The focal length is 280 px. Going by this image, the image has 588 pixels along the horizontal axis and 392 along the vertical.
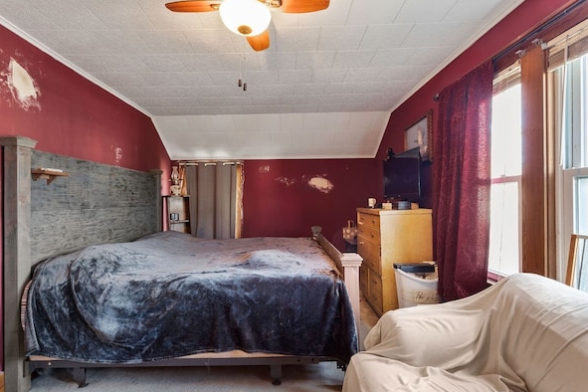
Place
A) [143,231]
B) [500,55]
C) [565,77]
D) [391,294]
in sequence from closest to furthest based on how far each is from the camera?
[565,77] < [500,55] < [391,294] < [143,231]

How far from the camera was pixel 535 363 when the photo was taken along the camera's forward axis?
109cm

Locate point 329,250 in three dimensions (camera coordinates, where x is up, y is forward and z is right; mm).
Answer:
(-506, 2610, 330)

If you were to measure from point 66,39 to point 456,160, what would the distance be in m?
3.11

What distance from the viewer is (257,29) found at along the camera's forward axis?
56.1 inches

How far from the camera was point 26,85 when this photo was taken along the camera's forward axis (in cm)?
197

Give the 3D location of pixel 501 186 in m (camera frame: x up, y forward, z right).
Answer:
(0.07, 2.11, 1.53)

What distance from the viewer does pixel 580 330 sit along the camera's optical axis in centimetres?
102

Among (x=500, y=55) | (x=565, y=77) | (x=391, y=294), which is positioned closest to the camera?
(x=565, y=77)

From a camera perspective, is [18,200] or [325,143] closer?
[18,200]

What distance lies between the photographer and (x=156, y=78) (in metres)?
2.73

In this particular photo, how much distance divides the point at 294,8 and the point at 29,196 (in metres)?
2.09

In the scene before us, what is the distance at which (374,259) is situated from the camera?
300 centimetres

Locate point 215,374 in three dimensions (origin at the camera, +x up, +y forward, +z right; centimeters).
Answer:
(-129, 200, -57)

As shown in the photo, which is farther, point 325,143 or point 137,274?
point 325,143

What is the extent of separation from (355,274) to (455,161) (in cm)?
121

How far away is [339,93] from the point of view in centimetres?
325

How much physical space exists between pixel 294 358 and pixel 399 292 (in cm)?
122

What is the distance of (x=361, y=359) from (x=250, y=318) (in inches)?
31.1

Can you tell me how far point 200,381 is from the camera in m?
1.93

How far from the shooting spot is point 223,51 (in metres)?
2.28

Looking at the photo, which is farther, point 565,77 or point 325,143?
point 325,143

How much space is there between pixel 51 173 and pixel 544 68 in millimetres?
3205
